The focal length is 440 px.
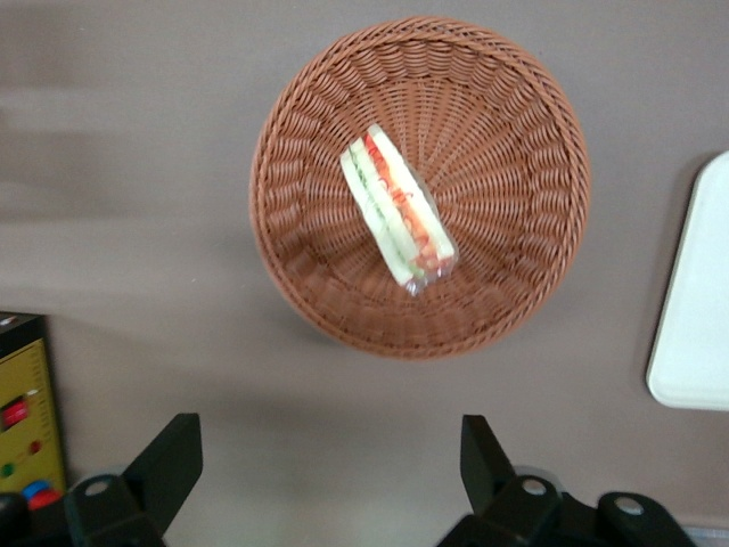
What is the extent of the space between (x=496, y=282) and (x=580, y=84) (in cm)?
19.6

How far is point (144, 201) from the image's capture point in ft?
1.479

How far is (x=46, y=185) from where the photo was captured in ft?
1.480

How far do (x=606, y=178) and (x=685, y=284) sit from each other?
0.139 metres

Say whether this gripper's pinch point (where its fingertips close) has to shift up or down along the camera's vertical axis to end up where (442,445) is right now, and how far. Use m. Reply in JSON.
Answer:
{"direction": "down", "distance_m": 0.140}

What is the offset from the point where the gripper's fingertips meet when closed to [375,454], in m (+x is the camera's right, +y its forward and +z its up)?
(0.021, 0.356, -0.153)

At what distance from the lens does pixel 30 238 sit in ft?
1.534

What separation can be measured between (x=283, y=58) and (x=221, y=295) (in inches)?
9.65

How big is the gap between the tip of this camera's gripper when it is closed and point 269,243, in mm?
263

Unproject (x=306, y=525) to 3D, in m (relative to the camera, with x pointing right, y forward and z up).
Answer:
(-0.076, 0.553, -0.310)

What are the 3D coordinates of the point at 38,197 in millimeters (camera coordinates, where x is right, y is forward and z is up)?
(-342, 455, 85)

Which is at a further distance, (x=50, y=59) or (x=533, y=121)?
(x=50, y=59)

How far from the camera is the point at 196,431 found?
0.478 feet

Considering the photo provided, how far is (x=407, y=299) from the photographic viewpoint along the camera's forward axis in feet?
1.485

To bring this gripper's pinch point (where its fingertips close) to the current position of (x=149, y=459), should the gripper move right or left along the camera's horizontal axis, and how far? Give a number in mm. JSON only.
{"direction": "left", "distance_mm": 46}

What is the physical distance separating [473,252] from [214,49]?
310mm

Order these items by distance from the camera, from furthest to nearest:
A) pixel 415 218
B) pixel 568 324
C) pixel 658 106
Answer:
pixel 568 324 > pixel 658 106 > pixel 415 218

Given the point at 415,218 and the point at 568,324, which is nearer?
the point at 415,218

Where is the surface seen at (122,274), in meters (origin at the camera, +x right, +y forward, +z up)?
(-0.264, 0.474, 0.006)

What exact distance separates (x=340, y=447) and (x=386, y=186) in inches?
12.65

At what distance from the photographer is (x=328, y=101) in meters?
0.394

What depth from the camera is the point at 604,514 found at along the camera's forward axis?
94mm

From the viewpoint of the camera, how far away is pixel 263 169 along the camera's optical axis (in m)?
0.380

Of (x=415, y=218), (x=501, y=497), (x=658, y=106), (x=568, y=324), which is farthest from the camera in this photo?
(x=568, y=324)

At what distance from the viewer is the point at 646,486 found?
513 millimetres

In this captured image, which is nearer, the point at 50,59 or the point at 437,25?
the point at 437,25

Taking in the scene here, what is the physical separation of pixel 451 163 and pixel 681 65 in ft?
0.723
